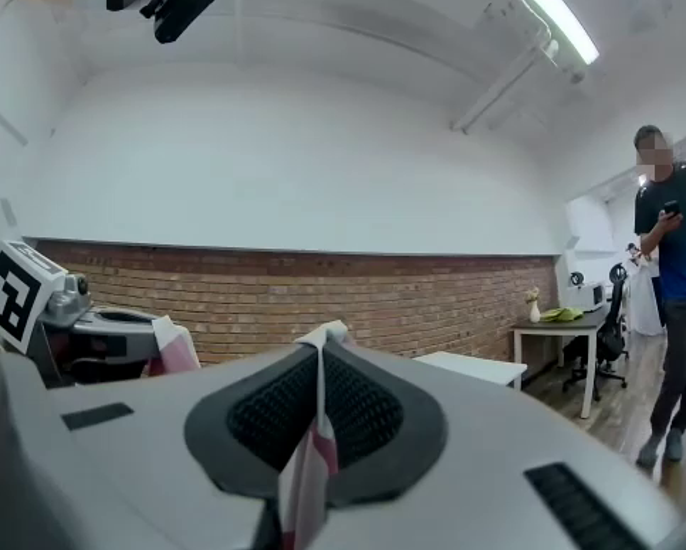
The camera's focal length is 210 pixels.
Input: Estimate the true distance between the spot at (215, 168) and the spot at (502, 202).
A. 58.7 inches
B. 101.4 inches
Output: B. 101.4 inches
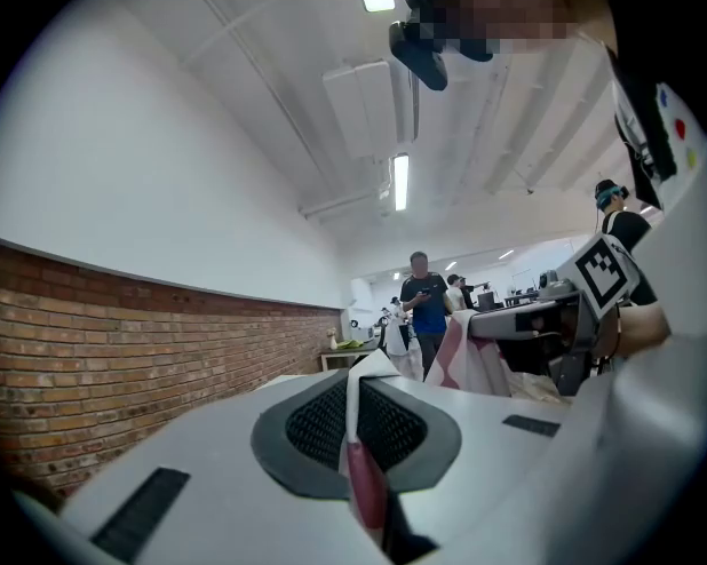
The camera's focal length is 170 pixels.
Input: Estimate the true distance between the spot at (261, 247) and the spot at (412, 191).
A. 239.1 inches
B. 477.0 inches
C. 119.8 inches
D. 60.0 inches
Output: C. 119.8 inches
